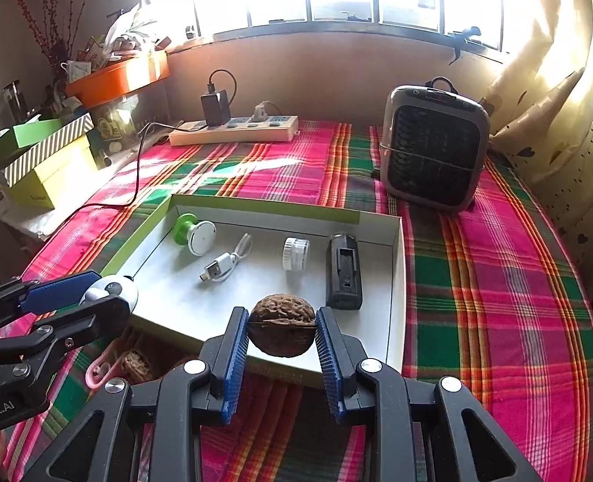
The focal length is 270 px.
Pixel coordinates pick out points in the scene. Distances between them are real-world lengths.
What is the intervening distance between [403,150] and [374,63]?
0.328 m

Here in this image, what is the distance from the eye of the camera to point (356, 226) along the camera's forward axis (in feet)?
0.789

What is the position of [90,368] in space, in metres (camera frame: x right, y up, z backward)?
(-0.156, -0.097, -0.144)

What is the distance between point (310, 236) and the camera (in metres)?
0.259

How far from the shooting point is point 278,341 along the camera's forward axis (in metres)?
0.109

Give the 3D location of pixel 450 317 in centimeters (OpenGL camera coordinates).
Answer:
(12.6, -6.0, -18.8)

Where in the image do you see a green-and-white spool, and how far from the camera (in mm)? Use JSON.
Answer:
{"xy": [193, 232], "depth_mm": 229}

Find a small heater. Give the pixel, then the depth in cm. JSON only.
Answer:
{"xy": [434, 155], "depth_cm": 24.3}

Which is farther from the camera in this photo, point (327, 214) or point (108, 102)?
point (108, 102)

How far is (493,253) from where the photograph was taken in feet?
0.769

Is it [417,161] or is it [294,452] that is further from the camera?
[417,161]

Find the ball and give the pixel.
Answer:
[117, 290]

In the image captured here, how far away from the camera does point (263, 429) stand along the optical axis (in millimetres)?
139

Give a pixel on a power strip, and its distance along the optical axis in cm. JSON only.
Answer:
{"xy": [233, 129], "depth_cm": 44.8}

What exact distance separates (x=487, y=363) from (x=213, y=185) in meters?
0.366

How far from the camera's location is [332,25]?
1.369 ft

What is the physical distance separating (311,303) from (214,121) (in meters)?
0.415

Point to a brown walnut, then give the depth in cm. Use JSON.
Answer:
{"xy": [282, 331], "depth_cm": 10.7}

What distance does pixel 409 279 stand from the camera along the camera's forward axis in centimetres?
21.9

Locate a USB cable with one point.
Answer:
(226, 263)

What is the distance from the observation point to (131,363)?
5.60 inches

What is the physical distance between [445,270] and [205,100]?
471mm

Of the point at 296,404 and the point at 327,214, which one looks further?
the point at 327,214
